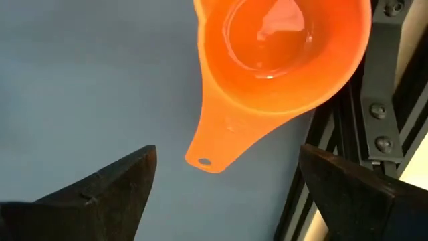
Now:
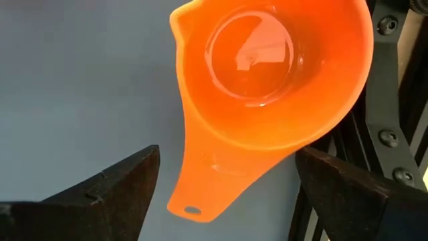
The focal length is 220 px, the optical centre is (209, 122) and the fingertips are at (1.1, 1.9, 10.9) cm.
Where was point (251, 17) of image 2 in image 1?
out of view
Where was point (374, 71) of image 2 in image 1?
[374, 51]
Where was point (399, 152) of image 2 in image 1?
[385, 124]
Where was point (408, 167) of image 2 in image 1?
[390, 136]
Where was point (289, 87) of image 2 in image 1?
[295, 62]
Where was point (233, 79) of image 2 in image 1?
[247, 53]
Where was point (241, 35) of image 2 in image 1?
[254, 12]
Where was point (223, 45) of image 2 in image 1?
[240, 22]
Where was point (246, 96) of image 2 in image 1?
[258, 69]
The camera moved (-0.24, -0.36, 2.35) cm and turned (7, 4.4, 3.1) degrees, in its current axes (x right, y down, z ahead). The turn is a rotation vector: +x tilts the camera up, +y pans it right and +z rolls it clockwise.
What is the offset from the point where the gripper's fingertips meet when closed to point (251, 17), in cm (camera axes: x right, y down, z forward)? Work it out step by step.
Match in image 1: out of view, so can't triangulate
Depth ≈ 11.6 cm
Right of the camera = (x - centre x) * depth / focal length = (251 - 209) * 11.6 / 220 = 2.2 cm
Down from the camera = (y - centre y) * depth / focal length = (17 - 122) * 11.6 / 220 = -5.5 cm
Offset = (right, down, depth) - fingertips = (2.2, -5.5, 11.6) - (1.1, 1.9, 10.9) = (1.1, -7.4, 0.7) cm
Between the fingers? no
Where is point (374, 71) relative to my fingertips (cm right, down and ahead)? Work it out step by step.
Match in image 1: (374, 51)
Lens distortion: small
With the camera's turn undone = (374, 51) rotated by (-7, -4.4, -3.1) degrees = (341, 75)
Disparity in x = 341 - 374 = -33 px
Pixels from centre = 341 - 209 = 132 px
Depth = (focal length * move right - pixels from centre * move ahead) / disparity = (220 * (-0.24) - 132 * 2.35) / (-33) = (-52.8 - 310.2) / (-33) = -363 / (-33) = 11.0 cm
Right of the camera ≈ 8.4 cm
Down from the camera ≈ -2.6 cm
Offset = (right, down, depth) - fingertips = (8.4, -2.6, 11.0) - (1.1, 1.9, 10.9) = (7.3, -4.5, 0.1) cm
Between the fingers? no
